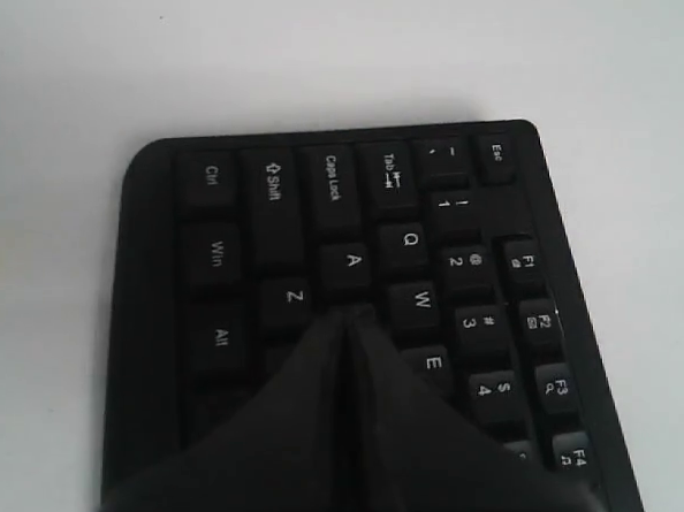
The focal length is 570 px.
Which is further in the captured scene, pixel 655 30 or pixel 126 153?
pixel 655 30

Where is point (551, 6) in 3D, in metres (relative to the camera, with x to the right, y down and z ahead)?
(0.089, -0.107, 0.240)

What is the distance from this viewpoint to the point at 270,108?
0.659 feet

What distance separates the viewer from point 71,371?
0.16 meters

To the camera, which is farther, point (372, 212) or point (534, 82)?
point (534, 82)

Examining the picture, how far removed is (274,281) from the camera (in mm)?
163

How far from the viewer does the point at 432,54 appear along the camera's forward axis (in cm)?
22.1

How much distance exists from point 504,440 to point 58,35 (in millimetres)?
194

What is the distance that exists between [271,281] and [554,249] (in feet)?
0.30

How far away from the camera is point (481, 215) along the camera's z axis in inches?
7.19

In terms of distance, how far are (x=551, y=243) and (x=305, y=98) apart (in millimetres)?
99

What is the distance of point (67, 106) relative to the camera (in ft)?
0.61

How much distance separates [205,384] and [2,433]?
0.06 metres

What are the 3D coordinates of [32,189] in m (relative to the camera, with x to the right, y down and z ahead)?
(-0.096, -0.021, 0.176)

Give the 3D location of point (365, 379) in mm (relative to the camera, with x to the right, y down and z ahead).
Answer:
(4, 19, 88)

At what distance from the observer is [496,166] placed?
0.613ft

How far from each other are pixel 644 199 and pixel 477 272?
0.09 m

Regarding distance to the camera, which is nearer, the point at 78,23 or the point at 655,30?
the point at 78,23

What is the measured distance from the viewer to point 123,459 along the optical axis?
14.8 cm

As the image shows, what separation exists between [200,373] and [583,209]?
150 mm

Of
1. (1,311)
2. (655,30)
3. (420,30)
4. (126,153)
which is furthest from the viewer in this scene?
(655,30)

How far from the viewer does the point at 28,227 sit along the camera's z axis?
17.3cm

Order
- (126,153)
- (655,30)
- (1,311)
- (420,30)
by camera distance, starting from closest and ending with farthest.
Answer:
1. (1,311)
2. (126,153)
3. (420,30)
4. (655,30)
